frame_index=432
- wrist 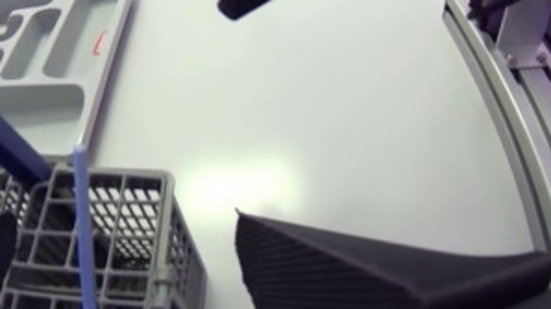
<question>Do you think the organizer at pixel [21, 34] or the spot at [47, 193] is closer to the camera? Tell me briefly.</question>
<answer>The spot at [47, 193], I think.</answer>
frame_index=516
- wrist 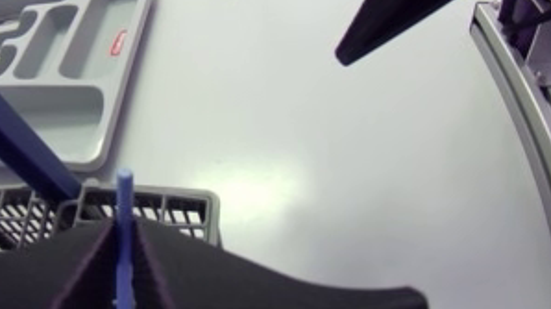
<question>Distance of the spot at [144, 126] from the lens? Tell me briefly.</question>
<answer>Looks like 35.4 cm.</answer>
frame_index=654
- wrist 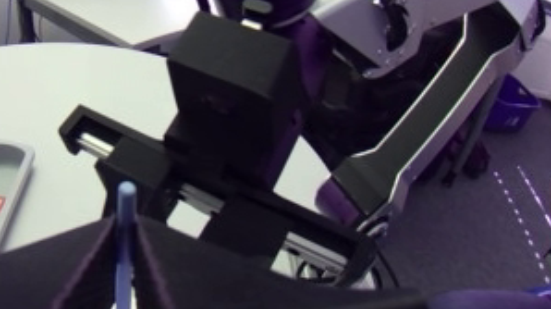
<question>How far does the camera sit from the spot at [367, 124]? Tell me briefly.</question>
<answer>Maybe 118.0 cm.</answer>
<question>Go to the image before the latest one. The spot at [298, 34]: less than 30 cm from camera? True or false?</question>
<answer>false</answer>
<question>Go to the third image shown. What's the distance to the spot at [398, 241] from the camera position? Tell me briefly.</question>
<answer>Looks like 162.6 cm.</answer>
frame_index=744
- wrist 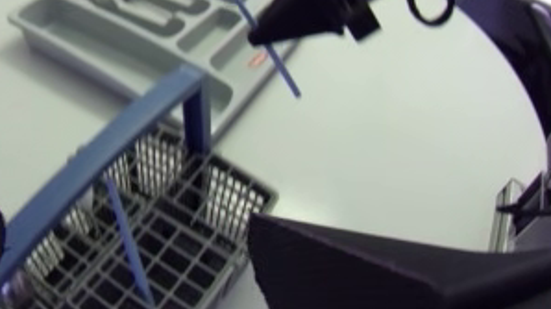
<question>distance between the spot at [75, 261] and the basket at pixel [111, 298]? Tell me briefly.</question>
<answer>3.7 cm or so.</answer>
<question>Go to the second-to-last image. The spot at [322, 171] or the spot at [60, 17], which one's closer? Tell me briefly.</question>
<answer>The spot at [322, 171] is closest.</answer>
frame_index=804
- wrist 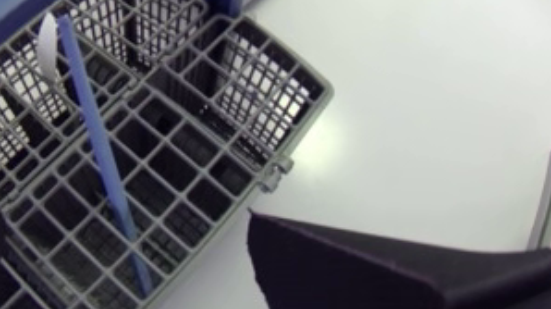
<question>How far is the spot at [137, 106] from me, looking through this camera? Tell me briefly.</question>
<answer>The spot at [137, 106] sits about 18.0 cm away.</answer>
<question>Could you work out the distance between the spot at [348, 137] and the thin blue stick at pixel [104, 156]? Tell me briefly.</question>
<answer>Close to 24.0 cm.</answer>
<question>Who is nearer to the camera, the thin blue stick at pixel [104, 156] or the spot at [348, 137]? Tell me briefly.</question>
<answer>Going with the thin blue stick at pixel [104, 156].</answer>
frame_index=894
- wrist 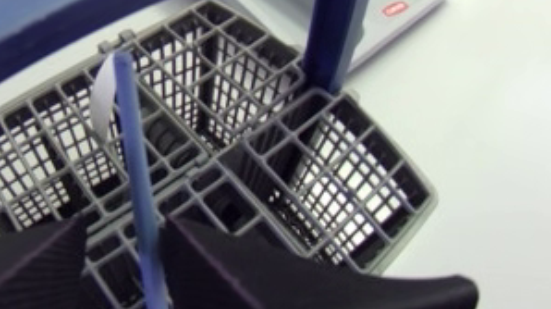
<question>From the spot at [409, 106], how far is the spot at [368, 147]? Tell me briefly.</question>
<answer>roughly 19.8 cm</answer>
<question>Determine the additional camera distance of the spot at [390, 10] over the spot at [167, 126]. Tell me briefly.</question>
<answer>I'd say 25.8 cm.</answer>
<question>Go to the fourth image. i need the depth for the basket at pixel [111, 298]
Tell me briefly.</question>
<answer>That's 24.3 cm.</answer>
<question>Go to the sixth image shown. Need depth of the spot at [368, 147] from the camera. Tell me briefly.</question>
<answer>The camera is 17.9 cm from the spot at [368, 147].</answer>
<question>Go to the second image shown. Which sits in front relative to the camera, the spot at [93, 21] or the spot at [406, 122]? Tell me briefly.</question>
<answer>The spot at [406, 122] is the nearer one.</answer>
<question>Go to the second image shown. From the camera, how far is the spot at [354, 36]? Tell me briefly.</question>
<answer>Looks like 15.0 cm.</answer>
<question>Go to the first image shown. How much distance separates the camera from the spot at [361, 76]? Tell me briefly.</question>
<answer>I'd estimate 38.1 cm.</answer>
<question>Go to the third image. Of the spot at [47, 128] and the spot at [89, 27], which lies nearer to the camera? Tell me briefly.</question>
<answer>The spot at [47, 128] is nearer the lens.</answer>
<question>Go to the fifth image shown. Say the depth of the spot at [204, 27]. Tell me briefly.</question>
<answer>About 19.9 cm from the camera.</answer>
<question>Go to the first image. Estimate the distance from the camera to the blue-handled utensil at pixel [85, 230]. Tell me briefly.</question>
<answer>Depth: 15.6 cm.</answer>
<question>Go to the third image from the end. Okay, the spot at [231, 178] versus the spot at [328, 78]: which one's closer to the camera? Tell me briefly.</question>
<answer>Should be the spot at [231, 178].</answer>
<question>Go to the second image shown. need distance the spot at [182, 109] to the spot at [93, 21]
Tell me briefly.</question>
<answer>Straight line: 17.1 cm.</answer>
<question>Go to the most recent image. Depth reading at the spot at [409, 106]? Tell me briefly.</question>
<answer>The camera is 35.6 cm from the spot at [409, 106].</answer>
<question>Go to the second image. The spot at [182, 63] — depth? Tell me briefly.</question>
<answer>Close to 39.9 cm.</answer>
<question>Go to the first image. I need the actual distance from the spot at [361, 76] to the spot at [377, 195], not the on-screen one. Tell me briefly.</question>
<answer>About 12.1 cm, straight-line.</answer>
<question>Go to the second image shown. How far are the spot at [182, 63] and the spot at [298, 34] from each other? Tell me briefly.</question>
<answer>My estimate is 12.3 cm.</answer>
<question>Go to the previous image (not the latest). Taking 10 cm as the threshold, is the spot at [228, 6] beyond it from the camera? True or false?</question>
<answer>true</answer>
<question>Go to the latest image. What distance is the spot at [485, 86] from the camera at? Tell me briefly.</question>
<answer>That's 39.5 cm.</answer>
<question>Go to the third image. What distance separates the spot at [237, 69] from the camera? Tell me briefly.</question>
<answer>The camera is 14.3 cm from the spot at [237, 69].</answer>
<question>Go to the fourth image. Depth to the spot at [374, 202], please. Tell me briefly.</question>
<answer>I'd estimate 47.3 cm.</answer>
